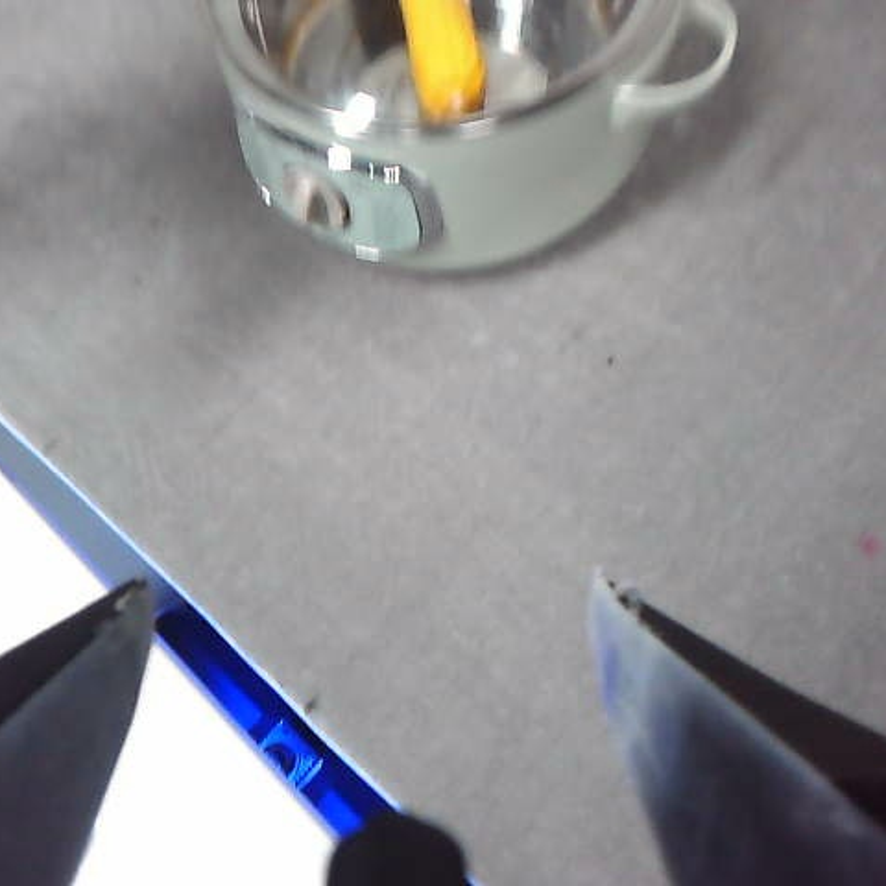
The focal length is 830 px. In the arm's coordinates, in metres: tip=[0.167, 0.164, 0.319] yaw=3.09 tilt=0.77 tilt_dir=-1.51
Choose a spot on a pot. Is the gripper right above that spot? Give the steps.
Pot: at (464, 174)
Spot straight below the gripper: (442, 726)
Gap right in the picture ≈ 0.018 m
Gap up in the picture ≈ 0.239 m
Picture right, in the arm's axes = (cos(yaw), sin(yaw)) = (cos(3.09), sin(3.09)) = (-0.999, 0.052)
Picture up, in the arm's axes = (-sin(yaw), cos(yaw)) = (-0.052, -0.999)
Move = gap right × picture right + gap up × picture up = 0.018 × (-0.999, 0.052) + 0.239 × (-0.052, -0.999) = (-0.030, -0.238) m
Target = tip + move = (0.167, 0.164) + (-0.030, -0.238) = (0.137, -0.074) m
Distance to move = √((-0.030)² + (-0.238)²) = 0.240 m
Lined up (within 0.02 m)? 0.240 ≥ 0.02, so no
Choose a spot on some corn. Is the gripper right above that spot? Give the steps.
Corn: at (442, 54)
Spot straight below the gripper: (442, 726)
Gap right in the picture ≈ 0.008 m
Gap up in the picture ≈ 0.330 m
Picture right, in the arm's axes = (cos(yaw), sin(yaw)) = (cos(3.09), sin(3.09)) = (-0.999, 0.052)
Picture up, in the arm's axes = (-sin(yaw), cos(yaw)) = (-0.052, -0.999)
Move = gap right × picture right + gap up × picture up = 0.008 × (-0.999, 0.052) + 0.330 × (-0.052, -0.999) = (-0.025, -0.329) m
Target = tip + move = (0.167, 0.164) + (-0.025, -0.329) = (0.142, -0.165) m
Distance to move = √((-0.025)² + (-0.329)²) = 0.330 m
Lined up (within 0.02 m)? 0.330 ≥ 0.02, so no
